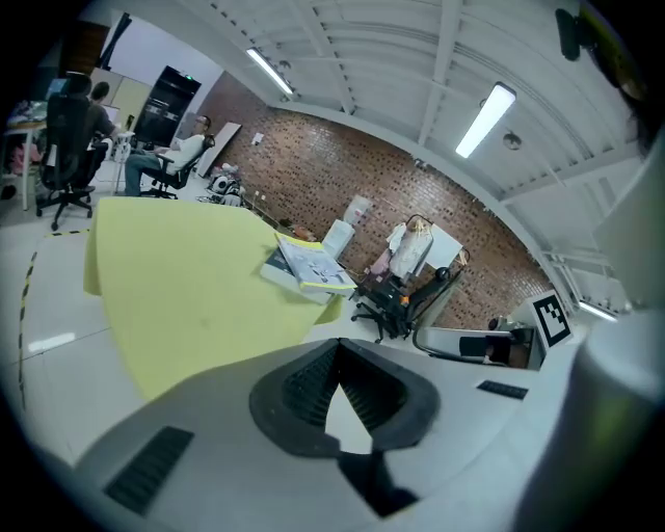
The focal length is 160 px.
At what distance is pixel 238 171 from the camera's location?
323.7 cm

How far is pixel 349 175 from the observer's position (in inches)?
100.15

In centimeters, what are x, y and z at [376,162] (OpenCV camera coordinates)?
(71.0, -174.9, 239.4)

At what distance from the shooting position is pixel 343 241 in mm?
2405

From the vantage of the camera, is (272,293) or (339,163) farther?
(339,163)

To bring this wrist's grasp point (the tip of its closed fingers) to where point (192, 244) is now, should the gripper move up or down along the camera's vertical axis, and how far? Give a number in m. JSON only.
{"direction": "up", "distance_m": 0.098}

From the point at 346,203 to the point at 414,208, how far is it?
3.718 ft

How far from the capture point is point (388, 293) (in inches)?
69.23

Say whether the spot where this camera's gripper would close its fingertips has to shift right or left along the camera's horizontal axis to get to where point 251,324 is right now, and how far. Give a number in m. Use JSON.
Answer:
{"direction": "left", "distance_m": 0.148}

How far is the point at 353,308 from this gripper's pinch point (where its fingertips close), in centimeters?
205.1

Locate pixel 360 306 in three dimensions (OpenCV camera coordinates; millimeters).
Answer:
(347, 596, 2160)

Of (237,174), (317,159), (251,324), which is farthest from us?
(237,174)

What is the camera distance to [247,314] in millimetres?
247

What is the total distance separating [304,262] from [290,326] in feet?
0.64

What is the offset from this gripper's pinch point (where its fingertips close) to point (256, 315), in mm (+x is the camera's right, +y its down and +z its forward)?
(-150, 39, 148)

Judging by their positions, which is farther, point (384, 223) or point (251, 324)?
point (384, 223)

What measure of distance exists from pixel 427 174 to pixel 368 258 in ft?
5.76

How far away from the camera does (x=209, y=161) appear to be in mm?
3091

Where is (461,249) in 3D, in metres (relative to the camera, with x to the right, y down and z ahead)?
(1.766, -0.195, 1.850)

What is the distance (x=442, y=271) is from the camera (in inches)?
63.64

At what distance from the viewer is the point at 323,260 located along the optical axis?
52.3cm

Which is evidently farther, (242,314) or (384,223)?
(384,223)

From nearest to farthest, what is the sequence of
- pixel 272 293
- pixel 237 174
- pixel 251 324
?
pixel 251 324, pixel 272 293, pixel 237 174

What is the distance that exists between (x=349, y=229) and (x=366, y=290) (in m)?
0.97

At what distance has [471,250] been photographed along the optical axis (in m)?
2.12

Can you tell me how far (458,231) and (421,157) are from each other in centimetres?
138.7

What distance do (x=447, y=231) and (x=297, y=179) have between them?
285.4 centimetres
